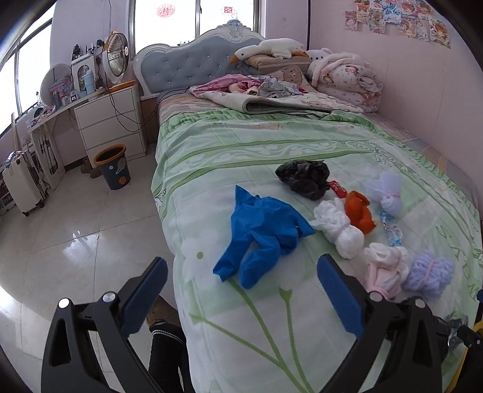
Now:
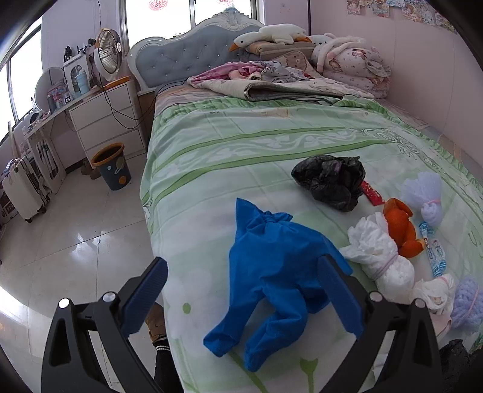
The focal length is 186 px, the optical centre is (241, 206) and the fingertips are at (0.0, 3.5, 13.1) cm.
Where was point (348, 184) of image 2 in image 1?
[315, 179]
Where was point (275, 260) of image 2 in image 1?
[260, 218]
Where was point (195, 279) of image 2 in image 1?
[206, 236]
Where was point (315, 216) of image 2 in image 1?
[291, 201]
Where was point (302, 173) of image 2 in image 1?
[282, 171]
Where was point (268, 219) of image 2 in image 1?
[257, 198]
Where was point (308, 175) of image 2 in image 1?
[287, 173]
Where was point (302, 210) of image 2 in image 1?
[282, 197]
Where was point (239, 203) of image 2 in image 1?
[237, 188]
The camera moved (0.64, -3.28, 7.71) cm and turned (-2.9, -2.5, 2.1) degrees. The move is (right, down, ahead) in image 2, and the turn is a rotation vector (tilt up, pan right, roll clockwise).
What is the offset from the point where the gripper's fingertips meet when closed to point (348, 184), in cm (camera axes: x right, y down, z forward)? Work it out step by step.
In image 1: (315, 179)
Lens distortion: too large to triangulate
Depth ≈ 16.8 cm
Right of the camera ≈ 10.9 cm
Down from the camera ≈ -2.2 cm
From the fingertips = (right, down, depth) − fingertips = (10.9, -2.2, 16.8) − (0.0, 3.5, 13.1) = (10.9, -5.7, 3.7) cm
Between the fingers? no
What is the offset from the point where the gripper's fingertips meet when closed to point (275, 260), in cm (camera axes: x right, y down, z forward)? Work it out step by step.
In image 1: (260, 218)
Lens distortion: small
Corrected for the turn = (260, 218) rotated by (2.9, 2.5, -2.1) degrees = (268, 208)
Disparity in y = 208 − 260 = -52 px
Pixels from centre = 208 − 206 = 2 px
Depth = (focal length × move down − pixels from centre × move ahead) ÷ disparity = (186 × (-3.28) − 2 × 7.71) ÷ (-52) = (-610.08 − 15.42) ÷ (-52) = -625.5 ÷ (-52) = 12.0 cm
Right of the camera ≈ 2.3 cm
Down from the camera ≈ 3.7 cm
From the fingertips = (right, down, depth) − fingertips = (2.3, 3.7, 12.0) − (0.0, 3.5, 13.1) = (2.3, 0.2, -1.1) cm
Between the fingers? maybe
